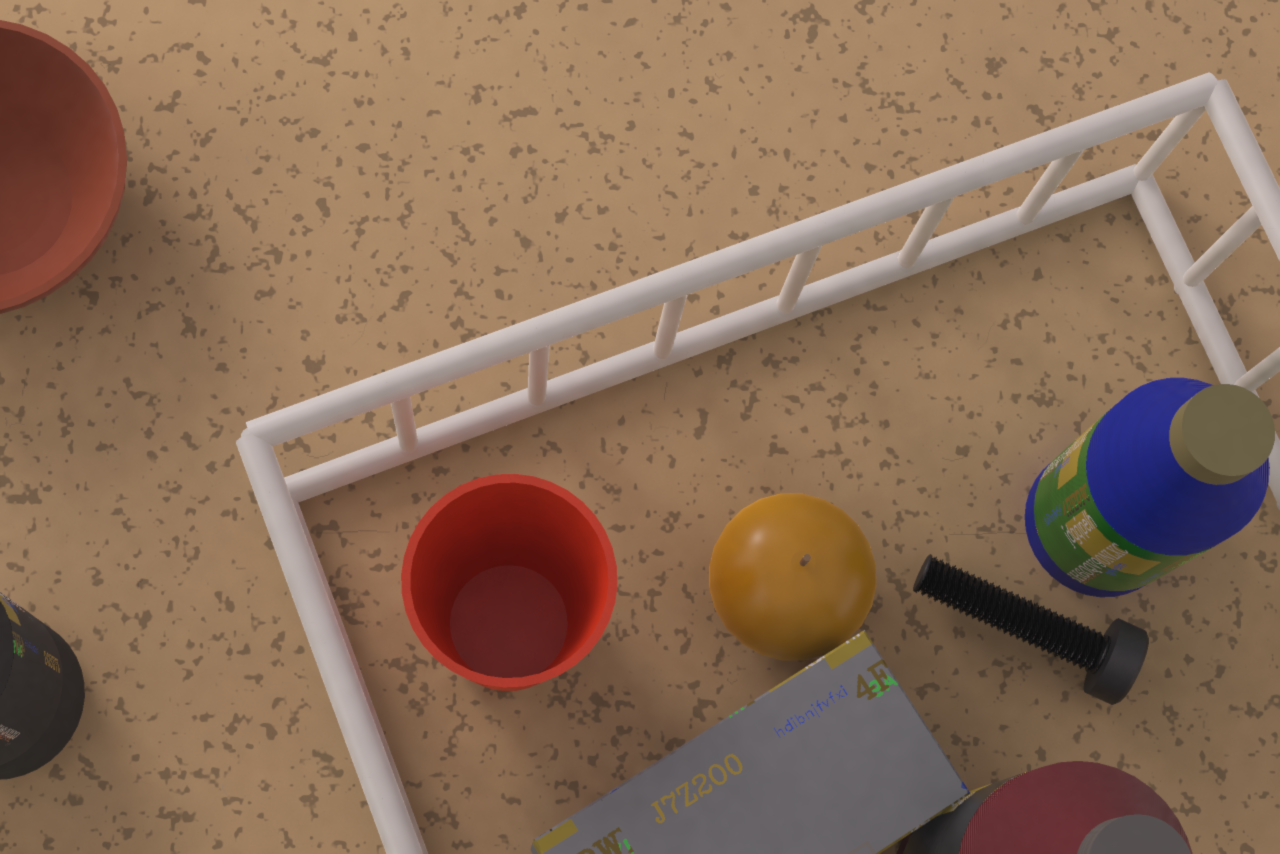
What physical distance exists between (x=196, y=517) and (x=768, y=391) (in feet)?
0.728

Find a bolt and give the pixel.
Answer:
(1043, 628)

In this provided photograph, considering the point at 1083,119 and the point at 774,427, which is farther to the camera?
the point at 774,427

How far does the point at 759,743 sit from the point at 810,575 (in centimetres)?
6.6

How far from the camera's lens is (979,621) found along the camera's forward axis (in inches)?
30.59

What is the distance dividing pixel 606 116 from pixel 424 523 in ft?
0.721

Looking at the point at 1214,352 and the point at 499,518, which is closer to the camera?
the point at 499,518

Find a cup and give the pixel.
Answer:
[509, 581]

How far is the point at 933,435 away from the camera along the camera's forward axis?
808 mm

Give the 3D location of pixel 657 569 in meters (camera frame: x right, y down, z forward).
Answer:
(0.007, 0.054, 0.788)

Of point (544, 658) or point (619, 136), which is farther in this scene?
point (619, 136)

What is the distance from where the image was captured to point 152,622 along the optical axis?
30.38 inches

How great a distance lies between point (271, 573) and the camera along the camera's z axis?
77.9 cm

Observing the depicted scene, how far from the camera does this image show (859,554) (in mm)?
745

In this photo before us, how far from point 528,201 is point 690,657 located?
18.9cm

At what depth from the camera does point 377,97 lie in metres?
0.827

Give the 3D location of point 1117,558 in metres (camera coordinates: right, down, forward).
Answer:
(0.167, 0.046, 0.735)

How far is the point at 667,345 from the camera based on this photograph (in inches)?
30.67

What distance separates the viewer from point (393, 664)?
0.774 metres
